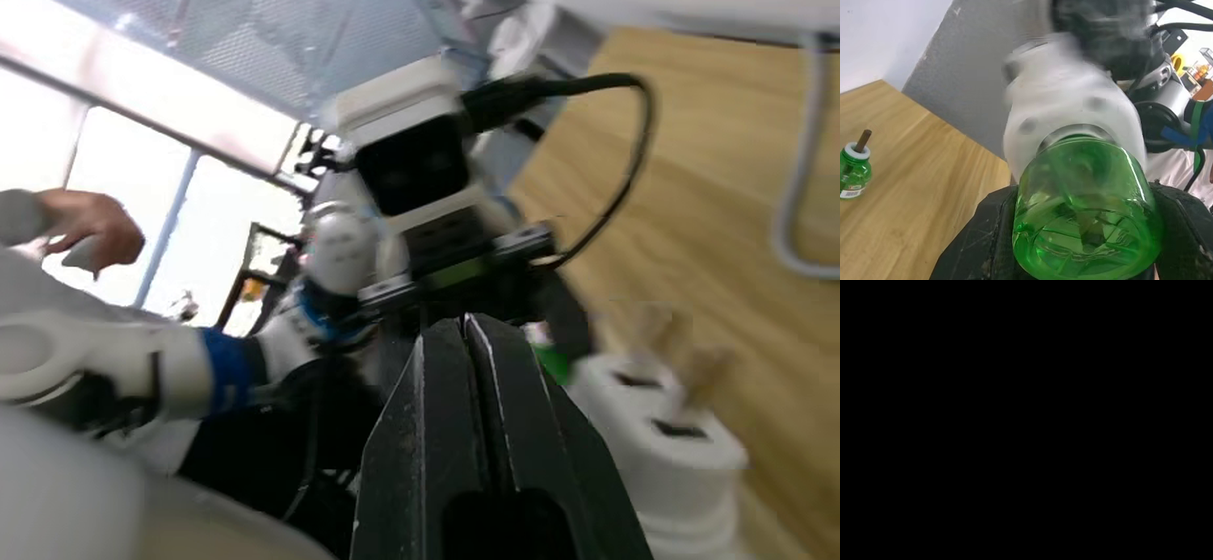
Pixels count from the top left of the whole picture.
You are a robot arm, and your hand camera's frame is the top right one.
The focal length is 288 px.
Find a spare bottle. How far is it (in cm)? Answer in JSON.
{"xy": [845, 168], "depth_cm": 27.9}
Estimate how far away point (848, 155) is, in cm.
27.6
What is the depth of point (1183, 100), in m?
0.280
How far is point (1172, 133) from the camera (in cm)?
27.6
